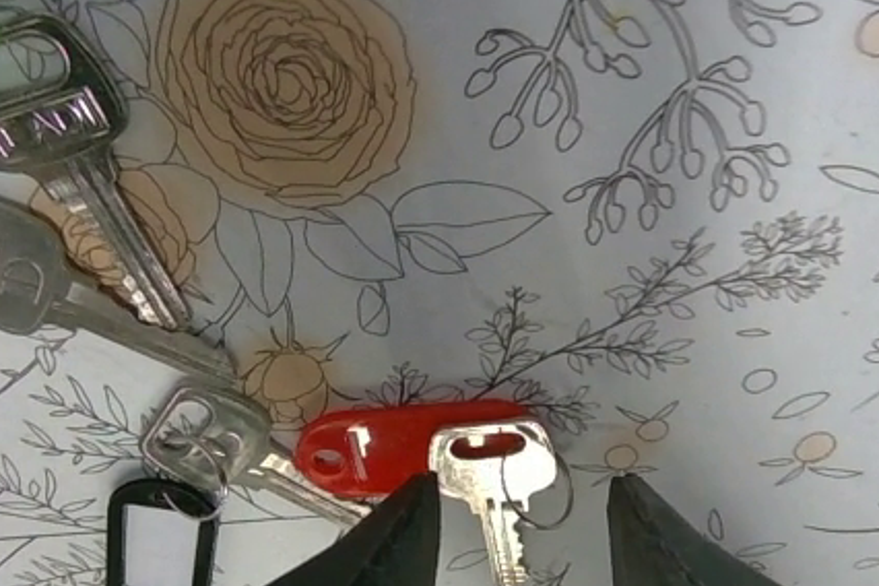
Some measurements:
To slide the black tag at (x=153, y=502) until it touches the red-tagged key at (x=360, y=450), which way, left or right, must the black tag at (x=153, y=502) be pushed as seen in the image?
Answer:
right
Suppose the camera faces due south. Is the black tag at (x=153, y=502) on the east or west side of the red-tagged key at (x=360, y=450)?
Answer:
east
